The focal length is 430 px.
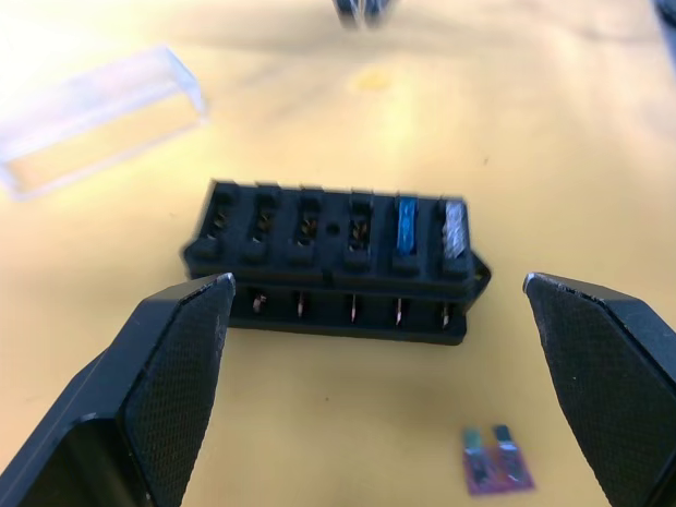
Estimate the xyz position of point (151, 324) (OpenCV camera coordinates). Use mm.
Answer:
(-30, 11, 70)

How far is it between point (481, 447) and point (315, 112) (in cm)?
16.3

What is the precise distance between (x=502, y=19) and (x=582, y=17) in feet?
0.16

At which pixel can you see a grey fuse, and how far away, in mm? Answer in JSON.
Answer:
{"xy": [455, 227], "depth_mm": 134}

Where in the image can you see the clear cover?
(93, 118)

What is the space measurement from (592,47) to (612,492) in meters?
0.25

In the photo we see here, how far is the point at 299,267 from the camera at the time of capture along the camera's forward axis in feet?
0.43

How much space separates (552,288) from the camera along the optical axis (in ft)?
0.29

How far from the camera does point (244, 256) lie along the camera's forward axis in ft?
0.43

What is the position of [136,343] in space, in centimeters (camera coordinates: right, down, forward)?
(-3.1, 1.4, 6.5)

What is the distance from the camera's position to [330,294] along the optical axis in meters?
0.14

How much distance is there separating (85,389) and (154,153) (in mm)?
160

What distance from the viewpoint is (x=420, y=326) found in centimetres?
13.9

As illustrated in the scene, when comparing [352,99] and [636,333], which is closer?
[636,333]

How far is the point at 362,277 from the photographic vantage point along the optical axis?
128 mm

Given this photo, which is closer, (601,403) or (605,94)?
(601,403)

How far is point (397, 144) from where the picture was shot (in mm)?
199

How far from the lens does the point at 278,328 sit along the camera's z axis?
0.14 m

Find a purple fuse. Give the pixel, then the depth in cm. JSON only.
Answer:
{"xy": [490, 463], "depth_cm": 12.2}

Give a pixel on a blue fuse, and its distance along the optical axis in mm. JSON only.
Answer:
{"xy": [411, 225], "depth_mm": 134}

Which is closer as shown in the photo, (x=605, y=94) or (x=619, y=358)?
(x=619, y=358)
